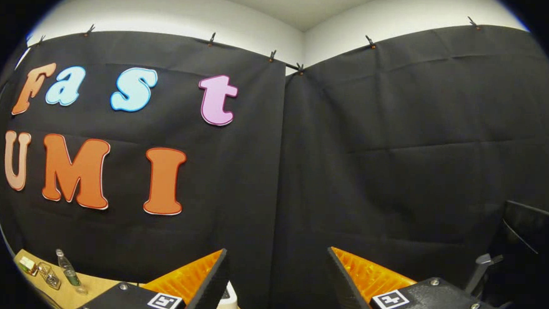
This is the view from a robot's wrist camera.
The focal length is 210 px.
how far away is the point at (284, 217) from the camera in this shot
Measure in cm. 91.2
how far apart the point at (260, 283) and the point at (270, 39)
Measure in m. 3.076
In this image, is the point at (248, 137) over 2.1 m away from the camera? No
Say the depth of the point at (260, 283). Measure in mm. 828
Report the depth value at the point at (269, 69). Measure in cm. 103.7
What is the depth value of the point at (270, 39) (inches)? 95.3
